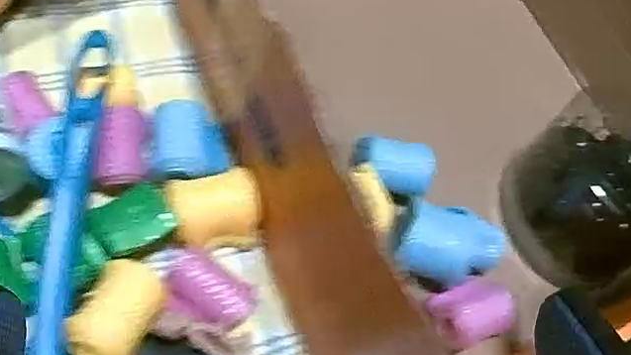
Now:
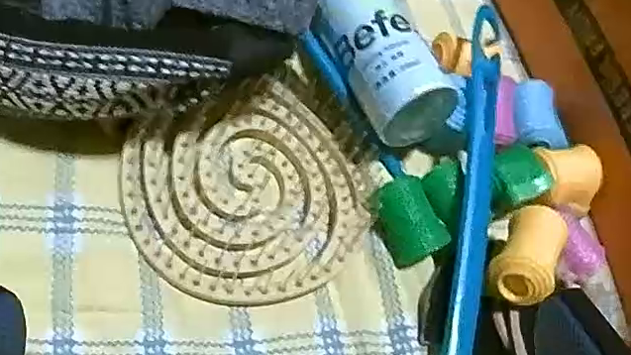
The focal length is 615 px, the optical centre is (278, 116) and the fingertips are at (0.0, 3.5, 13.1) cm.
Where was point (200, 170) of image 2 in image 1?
out of view
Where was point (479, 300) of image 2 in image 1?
out of view
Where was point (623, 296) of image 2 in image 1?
[300, 341]
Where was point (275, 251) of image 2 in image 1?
out of view
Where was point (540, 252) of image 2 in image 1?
[102, 316]
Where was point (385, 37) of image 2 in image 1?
out of view
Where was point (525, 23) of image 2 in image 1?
[199, 29]
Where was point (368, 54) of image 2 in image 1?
out of view
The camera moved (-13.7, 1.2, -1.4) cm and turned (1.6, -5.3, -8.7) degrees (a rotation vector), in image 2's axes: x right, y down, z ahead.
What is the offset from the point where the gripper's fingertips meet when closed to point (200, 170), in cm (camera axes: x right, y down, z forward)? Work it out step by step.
In image 1: out of view, so can't triangulate
Depth ≈ 20.9 cm
Right of the camera = (x − centre x) × depth ÷ focal length = (200 − 278) × 20.9 ÷ 615 = -2.7 cm
Down from the camera = (y − centre y) × depth ÷ focal length = (170 − 116) × 20.9 ÷ 615 = 1.8 cm
From the fingertips = (right, down, depth) − fingertips = (-2.7, 1.8, 20.9) − (0.0, 3.5, 13.1) = (-2.7, -1.7, 7.8) cm
Between the fingers? no
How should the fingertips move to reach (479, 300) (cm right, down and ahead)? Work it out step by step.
In image 1: out of view, so can't triangulate
Depth ≈ 20.1 cm
Right of the camera ≈ 7.1 cm
Down from the camera ≈ 6.5 cm
From the fingertips = (right, down, depth) − fingertips = (7.1, 6.5, 20.1) − (0.0, 3.5, 13.1) = (7.1, 3.0, 7.0) cm
Between the fingers? no
